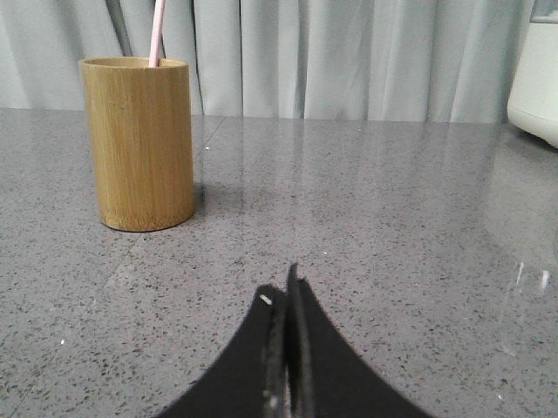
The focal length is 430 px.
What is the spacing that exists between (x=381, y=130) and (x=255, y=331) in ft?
2.12

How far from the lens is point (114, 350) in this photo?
0.756 ft

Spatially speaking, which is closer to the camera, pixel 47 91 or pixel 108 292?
pixel 108 292

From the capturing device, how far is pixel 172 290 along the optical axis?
0.28 m

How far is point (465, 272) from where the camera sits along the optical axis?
0.31m

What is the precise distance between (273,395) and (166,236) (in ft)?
0.97

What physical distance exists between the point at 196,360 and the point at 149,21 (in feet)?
2.08

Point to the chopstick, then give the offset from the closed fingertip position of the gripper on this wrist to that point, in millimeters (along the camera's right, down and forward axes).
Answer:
(157, 34), offset (-102, -169, 243)

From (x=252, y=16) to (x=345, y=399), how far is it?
71.1cm

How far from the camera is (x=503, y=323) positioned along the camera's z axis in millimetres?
257

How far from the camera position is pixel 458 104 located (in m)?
0.73

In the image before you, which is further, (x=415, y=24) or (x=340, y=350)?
(x=415, y=24)

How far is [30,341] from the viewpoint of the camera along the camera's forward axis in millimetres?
235

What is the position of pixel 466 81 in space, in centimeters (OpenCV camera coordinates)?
(31.2, -19.3, 71.1)

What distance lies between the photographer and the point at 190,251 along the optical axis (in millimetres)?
328

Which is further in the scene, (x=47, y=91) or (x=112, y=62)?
(x=47, y=91)

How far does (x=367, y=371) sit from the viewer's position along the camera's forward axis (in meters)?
0.07

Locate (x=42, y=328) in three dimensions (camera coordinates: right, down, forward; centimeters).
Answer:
(-13.2, 7.4, 24.5)
